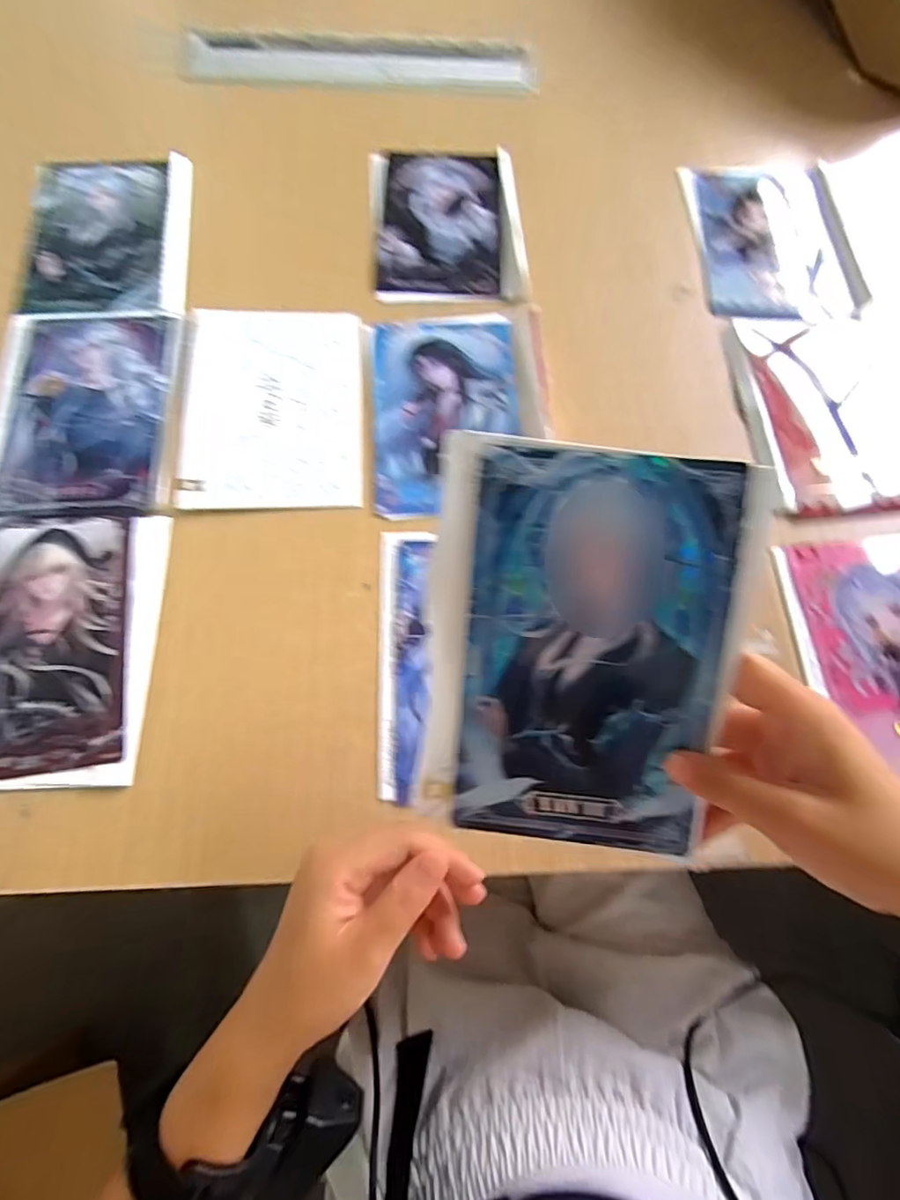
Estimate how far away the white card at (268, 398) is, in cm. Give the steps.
Edge pixels: (267, 311), (267, 510)
Actual span ≈ 14.9 cm
Span in pixels = 510 - 311 = 199 px
Focal length ≈ 550 px
Depth = focal length * actual span / span in pixels = 550 * 14.9 / 199 = 41.2 cm
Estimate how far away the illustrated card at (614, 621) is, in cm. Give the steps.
Edge pixels: (612, 447), (567, 843)
Actual span ≈ 17.3 cm
Span in pixels = sqrt((612 - 567)^2 + (843 - 447)^2) = 399 px
Depth = focal length * actual span / span in pixels = 550 * 17.3 / 399 = 23.8 cm
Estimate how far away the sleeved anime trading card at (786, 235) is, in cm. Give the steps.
Edge pixels: (677, 171), (871, 300)
Actual span ≈ 20.8 cm
Span in pixels = sqrt((871 - 677)^2 + (300 - 171)^2) = 233 px
Depth = focal length * actual span / span in pixels = 550 * 20.8 / 233 = 49.1 cm
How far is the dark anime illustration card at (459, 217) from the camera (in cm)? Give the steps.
Edge pixels: (372, 229), (523, 229)
Actual span ≈ 13.3 cm
Span in pixels = 523 - 372 = 151 px
Depth = focal length * actual span / span in pixels = 550 * 13.3 / 151 = 48.4 cm
